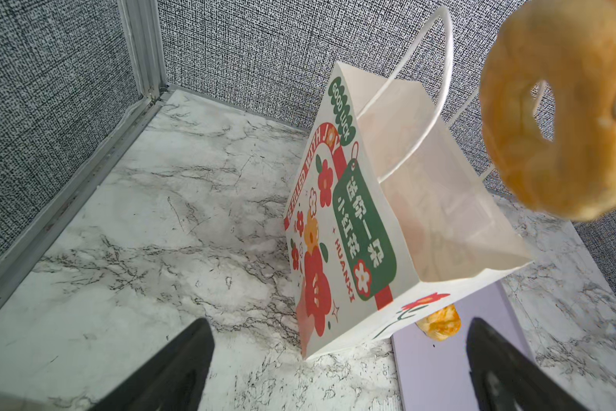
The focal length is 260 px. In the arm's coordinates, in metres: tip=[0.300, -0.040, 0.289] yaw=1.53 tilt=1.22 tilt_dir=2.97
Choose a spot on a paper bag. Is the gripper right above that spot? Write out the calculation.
Paper bag: pixel (357, 228)
Going straight down, the gripper lands at: (247, 397)
Offset right in the picture ≈ 0.041 m
Offset up in the picture ≈ 0.084 m
Picture right, in the arm's axes = (cos(yaw), sin(yaw)) = (cos(1.53), sin(1.53)) = (0.041, 0.999)
Picture up, in the arm's axes = (-sin(yaw), cos(yaw)) = (-0.999, 0.041)
Move = offset right × picture right + offset up × picture up = 0.041 × (0.041, 0.999) + 0.084 × (-0.999, 0.041) = (-0.082, 0.044) m
New position = tip + move = (0.300, -0.040) + (-0.082, 0.044) = (0.218, 0.004) m
Length of the move = √((-0.082)² + 0.044²) = 0.093 m
Lined up (within 0.02 m)? 0.093 ≥ 0.02, so no
